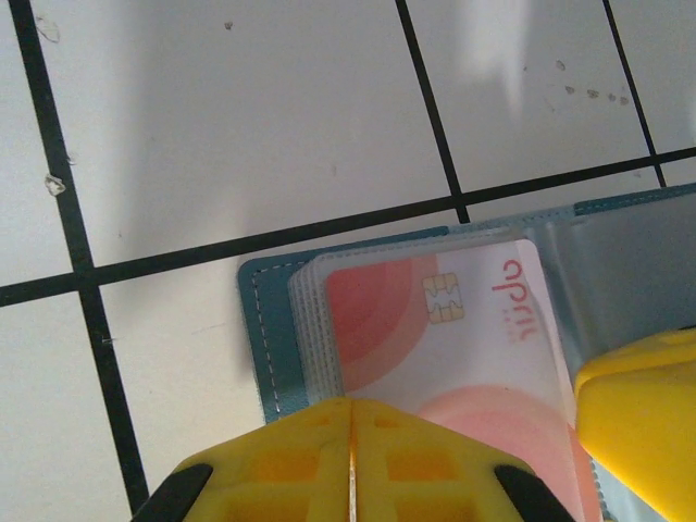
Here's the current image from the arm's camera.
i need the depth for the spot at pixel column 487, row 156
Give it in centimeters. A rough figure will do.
14 cm.
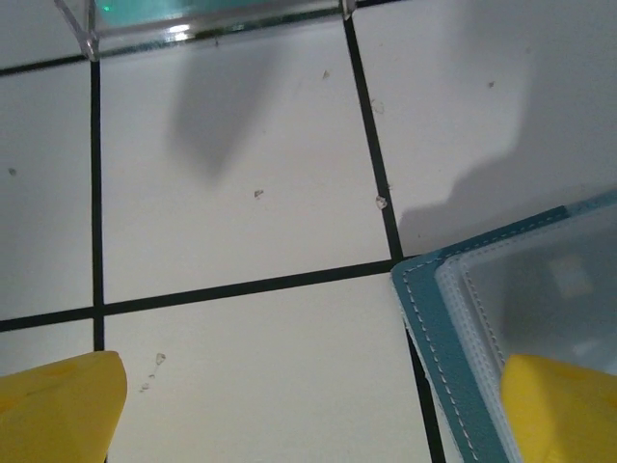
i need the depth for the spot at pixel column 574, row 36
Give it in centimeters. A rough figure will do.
13 cm.
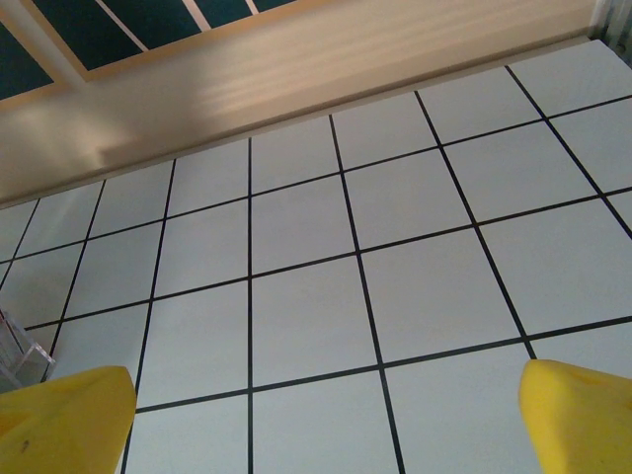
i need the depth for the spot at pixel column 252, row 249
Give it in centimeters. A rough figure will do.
37 cm.
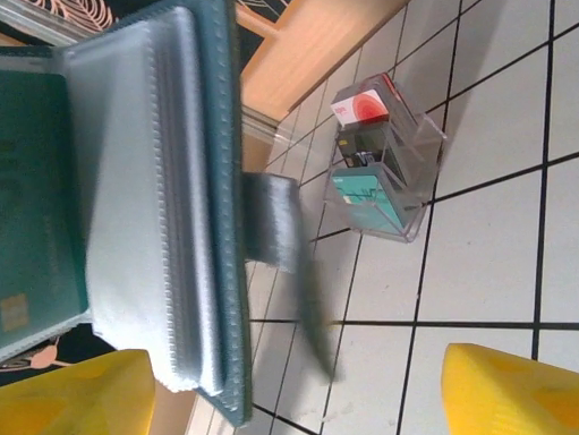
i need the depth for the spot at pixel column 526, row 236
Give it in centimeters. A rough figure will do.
27 cm.
